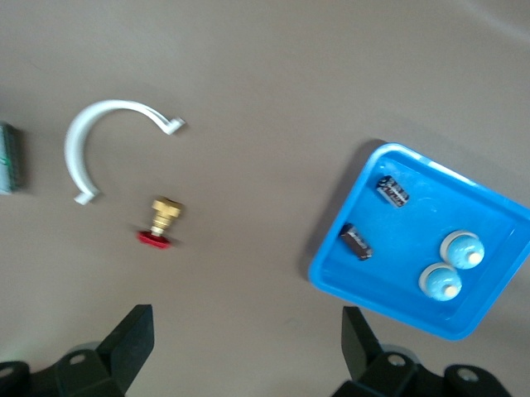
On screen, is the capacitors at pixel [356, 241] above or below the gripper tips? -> Above.
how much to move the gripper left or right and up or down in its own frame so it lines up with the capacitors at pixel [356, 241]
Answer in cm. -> 15.2 cm right, then 3.2 cm down.
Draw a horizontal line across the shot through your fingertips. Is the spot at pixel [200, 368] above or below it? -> Below.
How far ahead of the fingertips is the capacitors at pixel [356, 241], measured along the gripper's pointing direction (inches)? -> 13.7 in.
